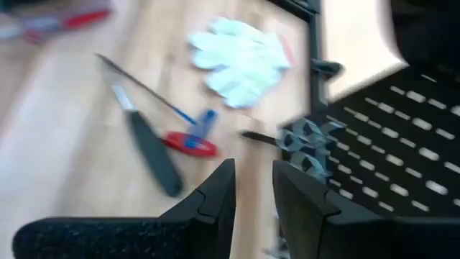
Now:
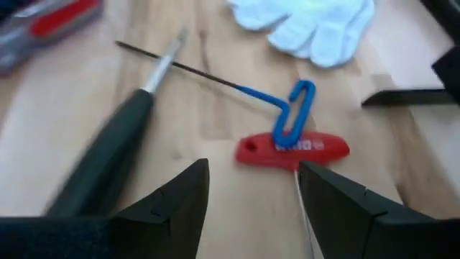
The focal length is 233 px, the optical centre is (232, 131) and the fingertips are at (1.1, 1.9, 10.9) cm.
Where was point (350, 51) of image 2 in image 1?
[251, 102]
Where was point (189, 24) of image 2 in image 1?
[163, 47]
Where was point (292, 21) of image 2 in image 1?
[226, 72]
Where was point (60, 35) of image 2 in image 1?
[79, 27]
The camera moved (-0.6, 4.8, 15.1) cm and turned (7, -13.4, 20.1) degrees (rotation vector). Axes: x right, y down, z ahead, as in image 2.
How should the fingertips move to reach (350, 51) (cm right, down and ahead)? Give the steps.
Match in image 1: (251, 102)
Lens distortion: small
Corrected for the turn = (251, 102) rotated by (-7, 13.4, -20.1) degrees = (300, 115)
Parallax in y = 115 - 51 = 64 px
Pixels from centre = 115 - 131 = -16 px
Depth = (focal length × move down - pixels from centre × move ahead) / parallax = (233 × 4.8 - (-16) × 15.1) / 64 = (1118.4 - (-241.6)) / 64 = 1360 / 64 = 21.2 cm
Right of the camera = (x - centre x) × depth / focal length = (350 - 232) × 21.2 / 233 = 10.7 cm
Down from the camera = (y - centre y) × depth / focal length = (51 - 131) × 21.2 / 233 = -7.3 cm
Offset = (right, down, depth) - fingertips = (10.7, -7.3, 21.2) - (1.1, 1.9, 10.9) = (9.6, -9.2, 10.3) cm
Between the fingers? no
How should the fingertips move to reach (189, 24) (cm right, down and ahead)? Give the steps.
Match in image 1: (163, 47)
Lens distortion: small
Corrected for the turn = (163, 47) rotated by (-7, 13.4, -20.1) degrees = (202, 98)
Parallax in y = 98 - 24 = 74 px
Pixels from centre = 98 - 131 = -33 px
Depth = (focal length × move down - pixels from centre × move ahead) / parallax = (233 × 4.8 - (-33) × 15.1) / 74 = (1118.4 - (-498.3)) / 74 = 1616.7 / 74 = 21.8 cm
Right of the camera = (x - centre x) × depth / focal length = (189 - 232) × 21.8 / 233 = -4.0 cm
Down from the camera = (y - centre y) × depth / focal length = (24 - 131) × 21.8 / 233 = -10.0 cm
Offset = (right, down, depth) - fingertips = (-4.0, -10.0, 21.8) - (1.1, 1.9, 10.9) = (-5.1, -11.9, 10.9) cm
Between the fingers? no
